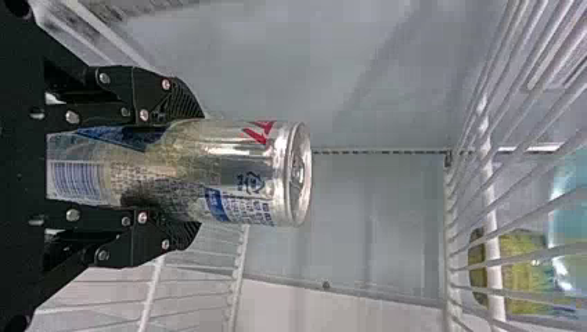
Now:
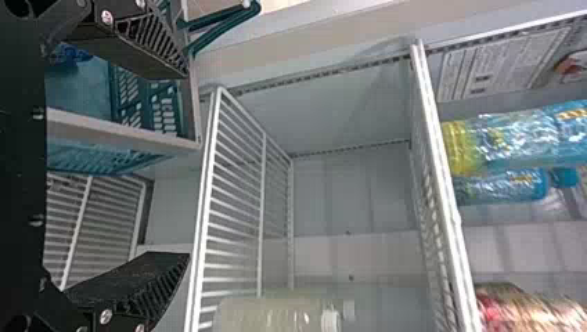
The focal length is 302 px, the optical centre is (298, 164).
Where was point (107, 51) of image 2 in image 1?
moved
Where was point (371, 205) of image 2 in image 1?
[369, 247]
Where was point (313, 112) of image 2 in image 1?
[279, 81]
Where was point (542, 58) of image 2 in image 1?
out of view
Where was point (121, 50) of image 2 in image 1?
moved
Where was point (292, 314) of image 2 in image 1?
out of view
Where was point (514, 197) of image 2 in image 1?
out of view
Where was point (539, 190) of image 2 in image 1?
out of view
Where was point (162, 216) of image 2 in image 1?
hidden
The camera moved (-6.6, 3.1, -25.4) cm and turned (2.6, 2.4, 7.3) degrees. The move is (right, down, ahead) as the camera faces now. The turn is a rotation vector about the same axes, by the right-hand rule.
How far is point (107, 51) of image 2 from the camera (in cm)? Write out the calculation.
Match in image 1: it moved, so can't triangulate
Depth ≈ 12.8 cm
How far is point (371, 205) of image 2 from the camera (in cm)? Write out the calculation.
Match in image 1: (369, 247)
Lens distortion: small
Without the rotation = (369, 247) rotated by (-2.6, -2.4, -7.3) degrees = (367, 252)
Disparity in y = 252 − 205 = 47 px
Pixels from centre = 252 − 164 = 88 px
Depth = (focal length × move down − pixels from centre × move ahead) / disparity = (302 × 3.1 − 88 × (-25.4)) / 47 = (936.2 − (-2235.2)) / 47 = 3171.4 / 47 = 67.5 cm
